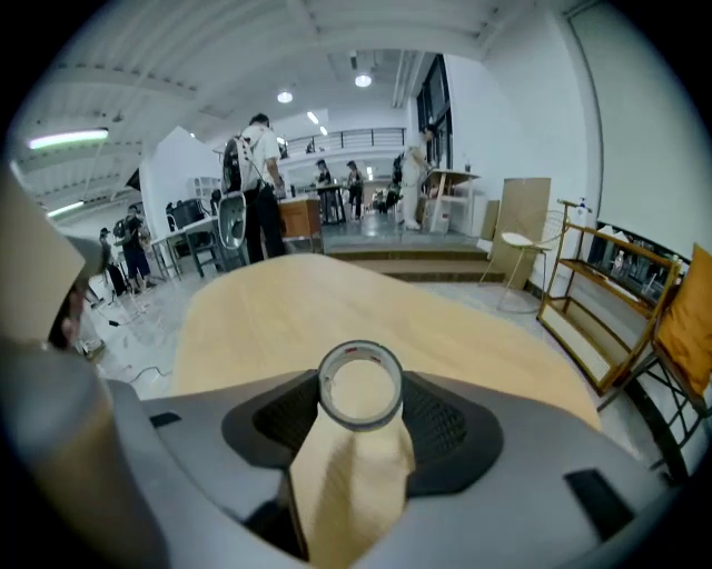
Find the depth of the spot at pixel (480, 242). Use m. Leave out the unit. 1.779
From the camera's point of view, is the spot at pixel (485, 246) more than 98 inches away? no
